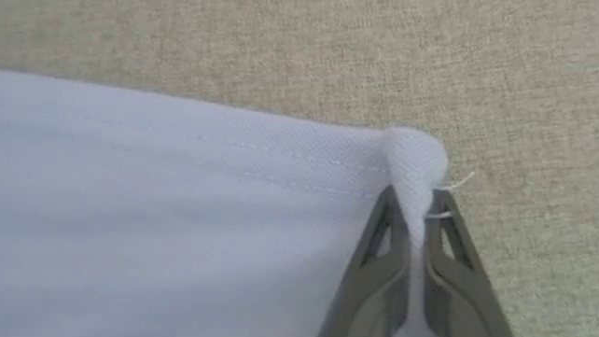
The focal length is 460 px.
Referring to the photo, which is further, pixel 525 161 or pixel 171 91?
pixel 171 91

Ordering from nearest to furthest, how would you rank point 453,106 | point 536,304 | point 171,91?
point 536,304
point 453,106
point 171,91

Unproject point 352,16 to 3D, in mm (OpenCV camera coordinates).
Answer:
(17, -49, 147)

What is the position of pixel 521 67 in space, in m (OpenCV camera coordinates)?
(0.068, -0.031, 0.130)

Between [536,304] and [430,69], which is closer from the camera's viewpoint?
[536,304]

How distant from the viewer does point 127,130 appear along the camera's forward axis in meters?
0.129

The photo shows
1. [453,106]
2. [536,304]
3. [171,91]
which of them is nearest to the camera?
[536,304]

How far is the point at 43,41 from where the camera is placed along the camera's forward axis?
6.54 inches

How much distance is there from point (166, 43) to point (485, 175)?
0.353ft

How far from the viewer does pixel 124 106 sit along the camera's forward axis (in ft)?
0.434

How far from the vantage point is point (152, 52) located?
156 mm

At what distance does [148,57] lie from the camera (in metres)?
0.156

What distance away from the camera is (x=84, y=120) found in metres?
0.133

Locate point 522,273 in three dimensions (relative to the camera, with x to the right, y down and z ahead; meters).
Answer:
(0.058, 0.028, 0.112)

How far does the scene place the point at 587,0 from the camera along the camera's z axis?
0.135 meters

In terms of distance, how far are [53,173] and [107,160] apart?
0.015m

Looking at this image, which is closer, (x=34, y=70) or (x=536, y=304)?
(x=536, y=304)

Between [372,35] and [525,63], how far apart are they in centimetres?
4.9

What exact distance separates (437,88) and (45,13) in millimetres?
132

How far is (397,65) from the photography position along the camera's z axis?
0.451 feet

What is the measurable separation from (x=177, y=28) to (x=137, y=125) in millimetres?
44

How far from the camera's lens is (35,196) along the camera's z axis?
132 millimetres

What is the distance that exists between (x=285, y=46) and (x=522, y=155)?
8.0cm
